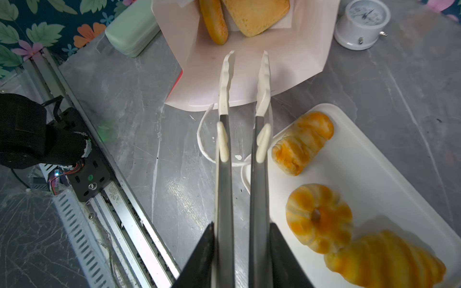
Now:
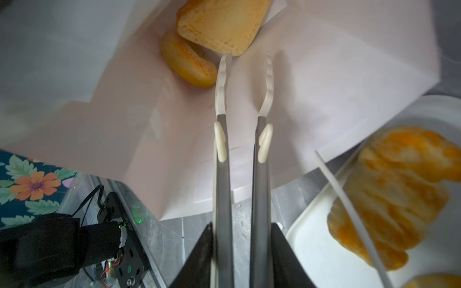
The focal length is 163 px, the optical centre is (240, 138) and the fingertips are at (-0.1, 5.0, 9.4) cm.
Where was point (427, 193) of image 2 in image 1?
[317, 139]
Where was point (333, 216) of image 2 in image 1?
[276, 146]
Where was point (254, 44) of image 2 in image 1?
[259, 36]
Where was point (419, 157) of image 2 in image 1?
[319, 125]
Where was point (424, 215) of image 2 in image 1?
[314, 150]
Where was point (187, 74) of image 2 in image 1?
[210, 23]
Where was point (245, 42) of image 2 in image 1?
[255, 30]
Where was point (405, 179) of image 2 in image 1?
[311, 132]
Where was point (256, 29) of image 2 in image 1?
[265, 27]
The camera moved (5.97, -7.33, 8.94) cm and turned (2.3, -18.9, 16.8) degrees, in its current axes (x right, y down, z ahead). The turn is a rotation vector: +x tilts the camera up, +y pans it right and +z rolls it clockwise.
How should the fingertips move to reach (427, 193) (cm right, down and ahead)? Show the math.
In image 1: (317, 139)
Lens distortion: small
With the camera's turn undone = (317, 139) rotated by (-2.3, 18.9, -16.8) degrees = (394, 109)
Disparity in y = 109 − 193 = -84 px
Pixels from centre = 109 − 138 = -29 px
Depth = (focal length × move down − pixels from centre × move ahead) ÷ disparity = (163 × (-7.33) − (-29) × 8.94) ÷ (-84) = (-1194.79 − (-259.26)) ÷ (-84) = -935.53 ÷ (-84) = 11.1 cm
Right of the camera ≈ 12.8 cm
Down from the camera ≈ 3.5 cm
From the fingertips = (right, down, depth) − fingertips = (12.8, 3.5, 11.1) − (-0.1, 5.0, 9.4) = (12.9, -1.5, 1.7) cm
Would closing now pinch that exact spot? no
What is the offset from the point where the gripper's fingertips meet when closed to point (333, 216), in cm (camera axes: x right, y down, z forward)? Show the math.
In image 1: (276, 146)
Lens distortion: small
With the camera's turn undone = (276, 146) rotated by (-2.3, 18.9, -16.8) degrees = (341, 133)
Disparity in y = 133 − 216 = -83 px
Pixels from centre = 133 − 138 = -5 px
Depth = (focal length × move down − pixels from centre × move ahead) ÷ disparity = (163 × (-7.33) − (-5) × 8.94) ÷ (-83) = (-1194.79 − (-44.7)) ÷ (-83) = -1150.09 ÷ (-83) = 13.9 cm
Right of the camera ≈ 7.9 cm
Down from the camera ≈ 6.2 cm
From the fingertips = (right, down, depth) − fingertips = (7.9, 6.2, 13.9) − (-0.1, 5.0, 9.4) = (8.0, 1.2, 4.5) cm
Would closing now pinch that exact spot? no
